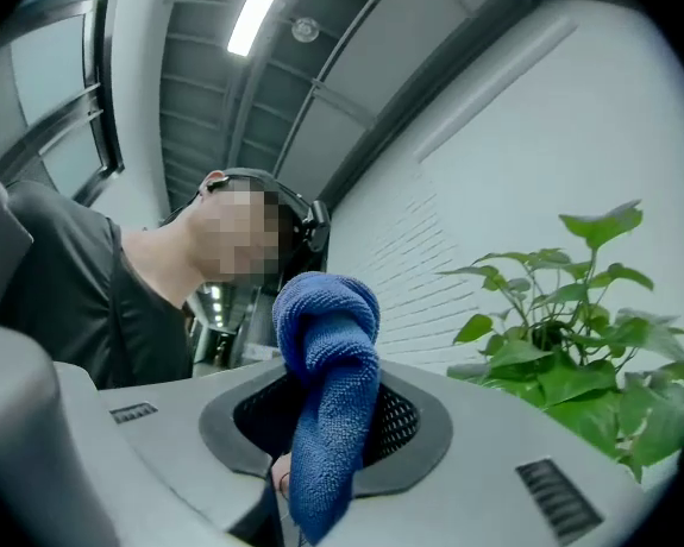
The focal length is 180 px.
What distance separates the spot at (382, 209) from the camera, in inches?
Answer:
60.8
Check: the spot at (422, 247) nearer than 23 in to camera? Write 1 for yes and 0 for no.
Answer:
0
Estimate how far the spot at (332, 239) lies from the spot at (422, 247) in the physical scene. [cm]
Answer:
144.6
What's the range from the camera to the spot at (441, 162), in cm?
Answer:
105.5
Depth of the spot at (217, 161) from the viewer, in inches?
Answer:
76.8
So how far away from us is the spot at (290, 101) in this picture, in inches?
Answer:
55.0
